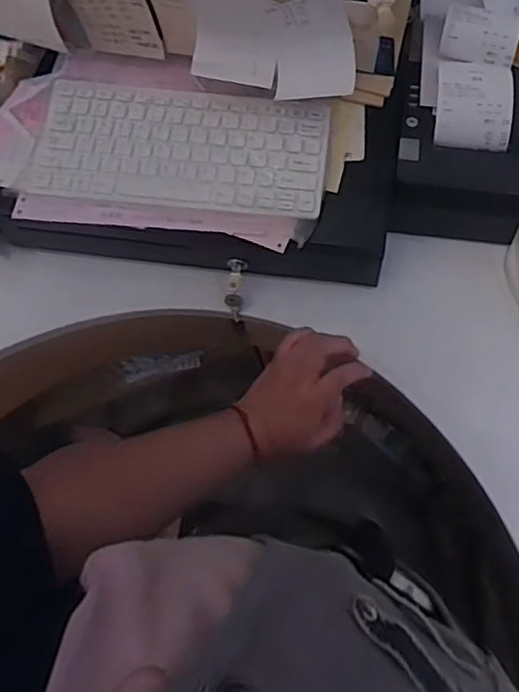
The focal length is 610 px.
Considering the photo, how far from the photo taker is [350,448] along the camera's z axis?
1.291 metres

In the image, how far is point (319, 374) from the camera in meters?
0.553

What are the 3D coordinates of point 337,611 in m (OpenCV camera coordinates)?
(0.039, 0.110, 0.320)

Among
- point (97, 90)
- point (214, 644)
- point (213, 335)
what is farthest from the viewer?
point (213, 335)

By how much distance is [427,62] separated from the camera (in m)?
0.586

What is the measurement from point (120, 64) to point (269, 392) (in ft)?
1.227

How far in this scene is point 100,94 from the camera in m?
0.611

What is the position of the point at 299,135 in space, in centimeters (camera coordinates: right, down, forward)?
(3.8, -21.5, 58.5)

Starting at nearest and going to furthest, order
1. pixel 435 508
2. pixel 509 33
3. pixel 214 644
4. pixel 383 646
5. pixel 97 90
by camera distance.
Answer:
pixel 214 644
pixel 383 646
pixel 509 33
pixel 97 90
pixel 435 508

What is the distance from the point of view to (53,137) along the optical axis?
0.615 m

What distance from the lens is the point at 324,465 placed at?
4.282 feet

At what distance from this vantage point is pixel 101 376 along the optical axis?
98.3 cm

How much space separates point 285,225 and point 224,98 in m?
0.151

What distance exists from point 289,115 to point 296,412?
0.934 feet

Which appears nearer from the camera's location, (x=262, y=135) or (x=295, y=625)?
(x=295, y=625)

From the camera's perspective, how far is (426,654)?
12.79 inches

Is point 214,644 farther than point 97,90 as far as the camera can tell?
No

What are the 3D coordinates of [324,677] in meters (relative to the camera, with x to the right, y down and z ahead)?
(0.030, 0.120, 0.287)

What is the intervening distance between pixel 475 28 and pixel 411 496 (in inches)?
36.26

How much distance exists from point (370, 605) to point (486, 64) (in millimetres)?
499

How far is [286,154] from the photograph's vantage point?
58.5 cm

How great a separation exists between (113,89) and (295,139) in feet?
0.641

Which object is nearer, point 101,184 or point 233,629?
point 233,629
